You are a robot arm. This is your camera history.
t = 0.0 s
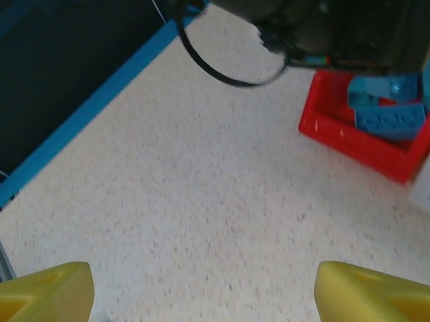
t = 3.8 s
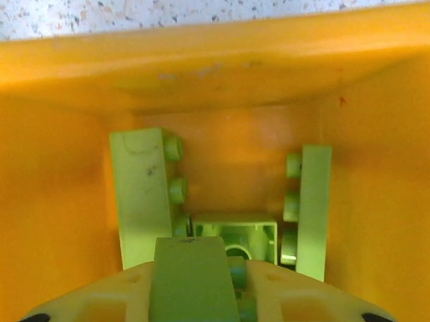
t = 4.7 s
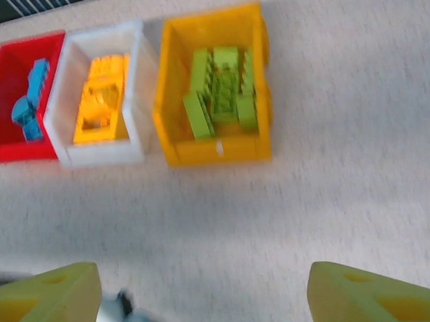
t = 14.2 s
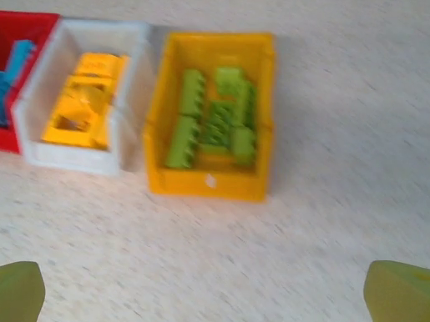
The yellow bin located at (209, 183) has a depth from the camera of 32.7 centimeters.
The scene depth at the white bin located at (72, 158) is 35.0 centimeters.
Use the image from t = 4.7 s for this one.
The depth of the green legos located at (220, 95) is 40.7 centimeters.
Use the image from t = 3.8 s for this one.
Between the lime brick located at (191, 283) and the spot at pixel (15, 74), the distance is 6.0 centimeters.
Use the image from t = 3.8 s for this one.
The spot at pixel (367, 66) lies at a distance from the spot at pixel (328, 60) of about 1.4 centimeters.
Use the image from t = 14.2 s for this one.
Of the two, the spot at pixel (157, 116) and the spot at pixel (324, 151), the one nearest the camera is the spot at pixel (157, 116).
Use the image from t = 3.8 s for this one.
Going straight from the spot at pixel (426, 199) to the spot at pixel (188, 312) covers 5.9 centimeters.
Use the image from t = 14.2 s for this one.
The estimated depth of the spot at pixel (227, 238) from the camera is 34.0 centimeters.
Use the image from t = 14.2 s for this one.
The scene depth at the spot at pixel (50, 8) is 53.1 centimeters.
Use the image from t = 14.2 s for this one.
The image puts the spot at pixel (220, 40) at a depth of 36.5 centimeters.
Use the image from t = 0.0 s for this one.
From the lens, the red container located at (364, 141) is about 32.1 centimeters away.
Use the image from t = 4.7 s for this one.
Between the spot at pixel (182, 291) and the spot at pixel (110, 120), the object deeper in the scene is the spot at pixel (110, 120).
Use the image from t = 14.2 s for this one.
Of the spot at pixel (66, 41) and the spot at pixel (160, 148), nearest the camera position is the spot at pixel (160, 148).
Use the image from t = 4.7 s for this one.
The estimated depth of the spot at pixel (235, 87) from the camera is 40.9 centimeters.
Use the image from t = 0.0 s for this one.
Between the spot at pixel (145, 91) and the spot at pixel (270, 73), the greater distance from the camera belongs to the spot at pixel (145, 91).
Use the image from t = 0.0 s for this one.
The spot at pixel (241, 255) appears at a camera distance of 34.9 centimeters.
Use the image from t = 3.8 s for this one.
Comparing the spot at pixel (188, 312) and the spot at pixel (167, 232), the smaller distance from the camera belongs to the spot at pixel (188, 312).
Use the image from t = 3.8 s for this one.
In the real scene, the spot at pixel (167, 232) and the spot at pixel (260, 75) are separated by 6.4 centimeters, point to point.
